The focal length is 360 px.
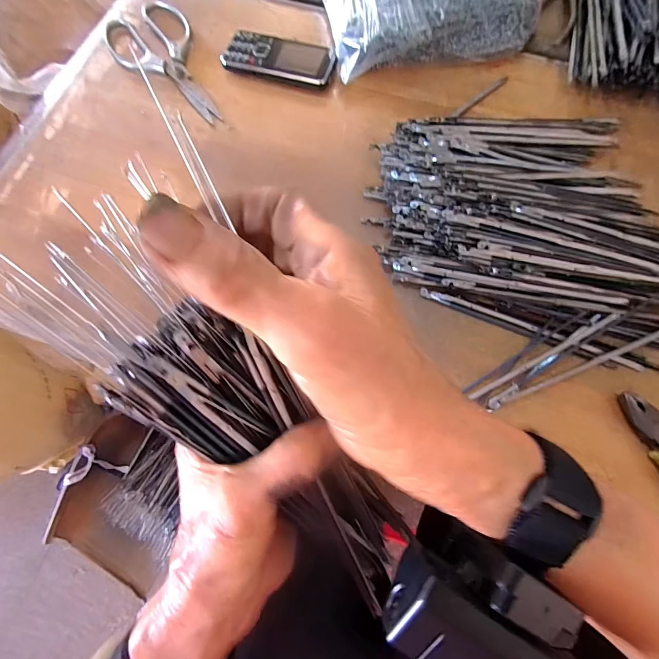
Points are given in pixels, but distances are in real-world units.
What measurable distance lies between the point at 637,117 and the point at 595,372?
0.955 ft

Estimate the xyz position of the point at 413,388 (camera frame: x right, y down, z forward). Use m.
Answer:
(0.027, 0.019, 0.116)

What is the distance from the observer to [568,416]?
295 mm

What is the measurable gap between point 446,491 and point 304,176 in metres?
0.328

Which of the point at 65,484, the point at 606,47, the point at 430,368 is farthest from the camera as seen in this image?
the point at 65,484

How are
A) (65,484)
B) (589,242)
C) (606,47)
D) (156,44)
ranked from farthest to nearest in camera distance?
(65,484), (156,44), (606,47), (589,242)

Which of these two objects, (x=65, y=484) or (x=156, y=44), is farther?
(x=65, y=484)

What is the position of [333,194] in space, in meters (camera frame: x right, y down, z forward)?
(0.004, -0.134, 0.359)

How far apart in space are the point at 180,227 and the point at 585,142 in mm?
435

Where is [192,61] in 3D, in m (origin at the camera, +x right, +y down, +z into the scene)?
(-0.159, -0.311, 0.420)

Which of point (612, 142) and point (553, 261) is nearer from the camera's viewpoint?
point (553, 261)

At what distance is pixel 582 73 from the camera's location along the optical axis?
396mm

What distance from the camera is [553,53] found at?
403 mm

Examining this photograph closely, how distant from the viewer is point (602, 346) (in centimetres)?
30.4

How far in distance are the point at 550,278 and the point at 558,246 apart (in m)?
0.026

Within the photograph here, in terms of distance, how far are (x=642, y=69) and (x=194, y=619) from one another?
577mm

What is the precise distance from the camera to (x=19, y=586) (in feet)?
2.733

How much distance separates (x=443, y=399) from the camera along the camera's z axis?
120 mm

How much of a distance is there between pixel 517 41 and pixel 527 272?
28.8 centimetres

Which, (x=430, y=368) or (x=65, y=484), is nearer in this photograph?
(x=430, y=368)

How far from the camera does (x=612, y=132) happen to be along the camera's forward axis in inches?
14.82

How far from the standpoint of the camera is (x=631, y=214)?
317mm

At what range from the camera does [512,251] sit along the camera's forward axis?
0.997 feet
